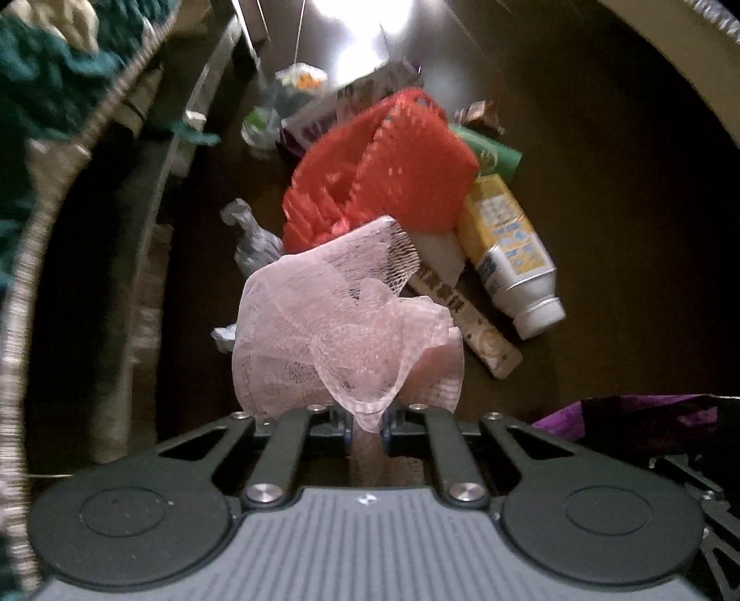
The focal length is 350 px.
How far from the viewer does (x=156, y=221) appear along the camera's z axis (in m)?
0.208

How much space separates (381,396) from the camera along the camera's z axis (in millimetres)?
115

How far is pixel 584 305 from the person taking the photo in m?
0.265

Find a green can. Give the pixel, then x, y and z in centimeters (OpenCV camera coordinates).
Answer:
(490, 153), at (10.6, -13.0, 26.0)

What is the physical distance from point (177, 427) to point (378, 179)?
0.844ft

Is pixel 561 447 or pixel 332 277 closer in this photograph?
pixel 561 447

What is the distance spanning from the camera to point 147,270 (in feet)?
0.647

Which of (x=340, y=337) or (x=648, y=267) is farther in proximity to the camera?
(x=648, y=267)

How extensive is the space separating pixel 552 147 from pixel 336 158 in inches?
10.31

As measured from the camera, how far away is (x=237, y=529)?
1.85 inches

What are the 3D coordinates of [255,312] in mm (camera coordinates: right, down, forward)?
(-42, 3, 128)

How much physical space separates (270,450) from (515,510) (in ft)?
0.181

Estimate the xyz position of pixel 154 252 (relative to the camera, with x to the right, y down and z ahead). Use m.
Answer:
(-0.148, -0.037, 0.206)

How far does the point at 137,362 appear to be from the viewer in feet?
0.579

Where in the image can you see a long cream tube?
[467, 324]

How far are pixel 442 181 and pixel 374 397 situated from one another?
176mm

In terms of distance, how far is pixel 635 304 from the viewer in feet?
0.851

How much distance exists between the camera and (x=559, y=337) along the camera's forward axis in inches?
10.15

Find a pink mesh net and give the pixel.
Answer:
[342, 333]

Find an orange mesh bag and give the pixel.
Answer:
(389,171)
